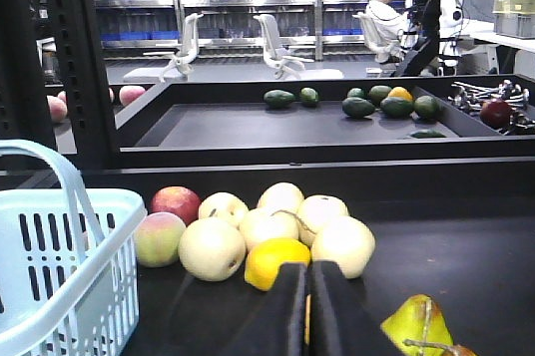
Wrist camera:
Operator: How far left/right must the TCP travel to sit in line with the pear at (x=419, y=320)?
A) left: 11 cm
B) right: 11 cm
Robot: B) right: 11 cm
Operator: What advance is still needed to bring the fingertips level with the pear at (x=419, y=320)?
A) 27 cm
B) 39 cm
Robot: A) 27 cm
